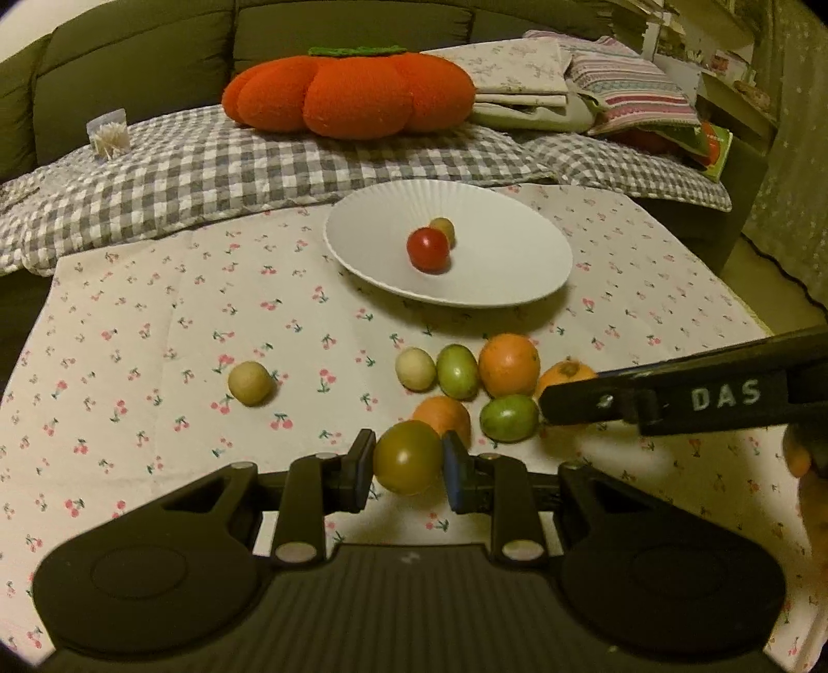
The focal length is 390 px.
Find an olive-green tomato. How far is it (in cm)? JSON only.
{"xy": [408, 456], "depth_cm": 13.6}
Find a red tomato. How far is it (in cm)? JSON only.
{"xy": [427, 250], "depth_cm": 31.1}
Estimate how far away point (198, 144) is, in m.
0.388
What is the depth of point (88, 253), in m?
0.314
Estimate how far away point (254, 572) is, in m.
0.052
